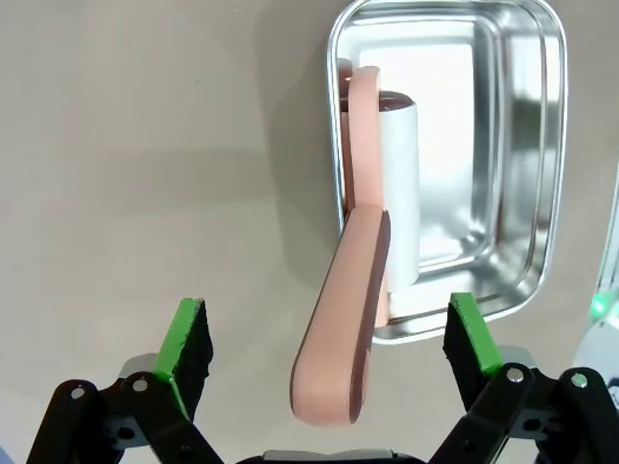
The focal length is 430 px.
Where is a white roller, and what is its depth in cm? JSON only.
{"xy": [399, 146], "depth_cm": 19.7}
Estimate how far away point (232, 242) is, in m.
0.25
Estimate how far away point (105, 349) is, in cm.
26.1
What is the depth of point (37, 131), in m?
0.21
